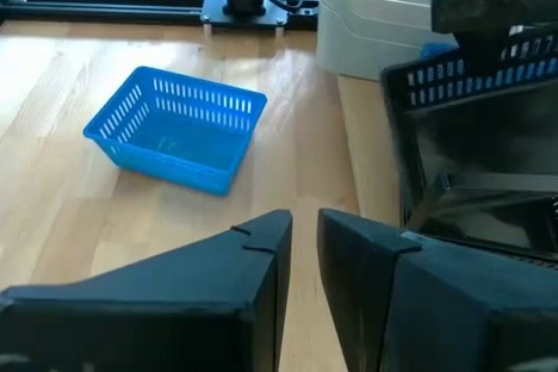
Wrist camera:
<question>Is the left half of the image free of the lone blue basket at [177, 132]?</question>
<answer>No</answer>
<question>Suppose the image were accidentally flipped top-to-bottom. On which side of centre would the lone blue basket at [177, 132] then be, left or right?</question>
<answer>Left</answer>
